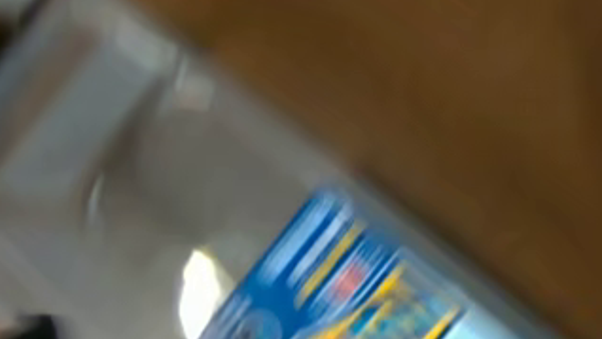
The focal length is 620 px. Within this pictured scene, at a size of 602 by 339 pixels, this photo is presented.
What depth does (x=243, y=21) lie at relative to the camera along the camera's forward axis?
336 millimetres

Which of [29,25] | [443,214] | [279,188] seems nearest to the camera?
[443,214]

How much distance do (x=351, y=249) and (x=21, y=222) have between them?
0.197 meters

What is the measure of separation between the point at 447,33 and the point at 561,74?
0.060 metres

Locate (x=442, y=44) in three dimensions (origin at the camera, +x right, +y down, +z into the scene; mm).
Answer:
(73, -64, 310)

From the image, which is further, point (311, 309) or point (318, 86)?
point (318, 86)

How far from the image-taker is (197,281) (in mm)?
336

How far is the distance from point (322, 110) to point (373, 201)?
2.15 inches

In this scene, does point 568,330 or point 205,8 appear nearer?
point 568,330

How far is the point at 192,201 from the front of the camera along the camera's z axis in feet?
1.113

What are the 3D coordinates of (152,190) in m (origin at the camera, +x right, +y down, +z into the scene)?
(-0.081, 0.011, 0.345)

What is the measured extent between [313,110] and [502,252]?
4.74 inches

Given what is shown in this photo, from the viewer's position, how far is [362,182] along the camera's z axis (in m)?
0.317

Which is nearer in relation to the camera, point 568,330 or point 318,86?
point 568,330

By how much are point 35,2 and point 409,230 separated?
0.254 meters

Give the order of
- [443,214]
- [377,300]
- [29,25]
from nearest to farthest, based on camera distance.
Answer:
[377,300] → [443,214] → [29,25]

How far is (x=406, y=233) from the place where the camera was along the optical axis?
1.017 ft

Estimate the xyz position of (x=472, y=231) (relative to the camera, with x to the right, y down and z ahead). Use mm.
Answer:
(86, 31, 302)

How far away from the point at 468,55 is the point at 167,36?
16.5cm

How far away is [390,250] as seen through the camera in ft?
0.940

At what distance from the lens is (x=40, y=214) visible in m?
0.361

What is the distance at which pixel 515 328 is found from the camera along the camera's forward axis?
0.971ft

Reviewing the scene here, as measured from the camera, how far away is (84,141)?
0.356 meters
